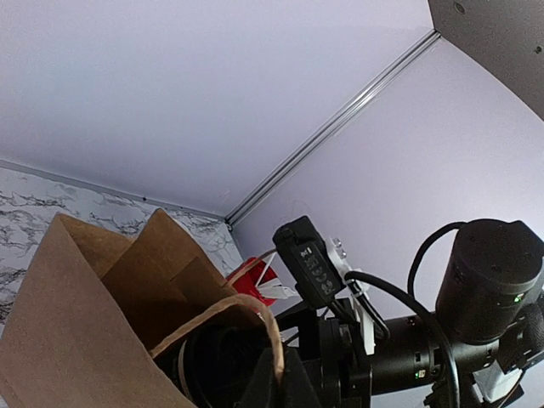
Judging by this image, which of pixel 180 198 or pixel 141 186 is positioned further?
pixel 180 198

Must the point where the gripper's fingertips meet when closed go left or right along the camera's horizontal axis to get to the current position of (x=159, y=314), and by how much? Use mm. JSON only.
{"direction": "left", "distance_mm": 119}

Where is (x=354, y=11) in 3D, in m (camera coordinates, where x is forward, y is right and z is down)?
(0.565, 0.188, -0.479)

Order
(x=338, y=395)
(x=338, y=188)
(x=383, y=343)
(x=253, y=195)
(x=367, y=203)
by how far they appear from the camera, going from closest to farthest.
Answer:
(x=338, y=395) → (x=383, y=343) → (x=367, y=203) → (x=338, y=188) → (x=253, y=195)

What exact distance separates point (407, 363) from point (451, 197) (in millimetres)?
613

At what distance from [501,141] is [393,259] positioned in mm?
435

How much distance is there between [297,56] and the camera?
24.11 inches

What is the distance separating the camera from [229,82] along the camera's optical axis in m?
0.59

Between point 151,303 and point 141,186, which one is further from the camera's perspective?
point 141,186

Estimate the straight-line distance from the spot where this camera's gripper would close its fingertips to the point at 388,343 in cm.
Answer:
10.8

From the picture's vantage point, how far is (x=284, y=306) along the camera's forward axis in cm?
81.8

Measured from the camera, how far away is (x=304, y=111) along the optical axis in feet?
2.54

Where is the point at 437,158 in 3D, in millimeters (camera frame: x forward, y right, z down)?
(675, 425, -135)

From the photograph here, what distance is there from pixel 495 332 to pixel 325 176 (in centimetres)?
74.5

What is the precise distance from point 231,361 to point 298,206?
0.72 m

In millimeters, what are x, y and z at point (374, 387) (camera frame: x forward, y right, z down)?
(158, 64, 118)

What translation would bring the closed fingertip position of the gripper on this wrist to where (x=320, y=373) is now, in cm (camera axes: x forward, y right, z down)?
(5.0, 2.4, 4.0)

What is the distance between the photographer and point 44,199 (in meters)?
0.44

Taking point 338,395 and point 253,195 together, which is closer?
point 338,395

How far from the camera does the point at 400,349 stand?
6.36 inches

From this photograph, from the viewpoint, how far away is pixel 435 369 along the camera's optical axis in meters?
0.15

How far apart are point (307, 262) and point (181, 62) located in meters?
0.51

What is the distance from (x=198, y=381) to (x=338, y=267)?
0.12 m

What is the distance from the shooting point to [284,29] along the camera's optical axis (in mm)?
539

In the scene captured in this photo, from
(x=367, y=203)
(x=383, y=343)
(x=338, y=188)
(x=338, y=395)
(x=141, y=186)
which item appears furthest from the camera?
(x=338, y=188)

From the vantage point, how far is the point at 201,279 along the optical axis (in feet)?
0.81

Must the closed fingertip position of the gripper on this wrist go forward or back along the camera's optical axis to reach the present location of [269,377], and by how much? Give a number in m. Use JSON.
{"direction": "back", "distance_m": 0.021}
